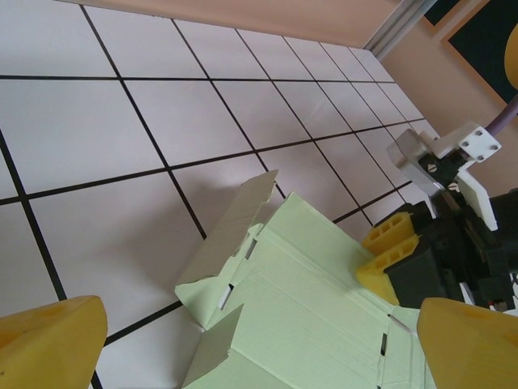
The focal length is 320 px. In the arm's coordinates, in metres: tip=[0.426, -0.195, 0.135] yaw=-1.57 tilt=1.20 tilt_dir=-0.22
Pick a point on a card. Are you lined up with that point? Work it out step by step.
Card: at (307, 284)
Going straight down, the gripper lands at: (149, 378)
Offset right in the picture ≈ 0.117 m
Offset up in the picture ≈ 0.082 m
Picture right, in the arm's axes = (cos(yaw), sin(yaw)) = (cos(-1.57), sin(-1.57)) = (0.001, -1.000)
Picture up, in the arm's axes = (-sin(yaw), cos(yaw)) = (1.000, 0.001)
Move = offset right * picture right + offset up * picture up = 0.117 * (0.001, -1.000) + 0.082 * (1.000, 0.001) = (0.082, -0.117) m
New position = tip + move = (0.426, -0.195) + (0.082, -0.117) = (0.508, -0.312) m
Length of the move = sqrt(0.082^2 + (-0.117)^2) = 0.143 m
Lined up (within 0.02 m)? 0.143 >= 0.02, so no
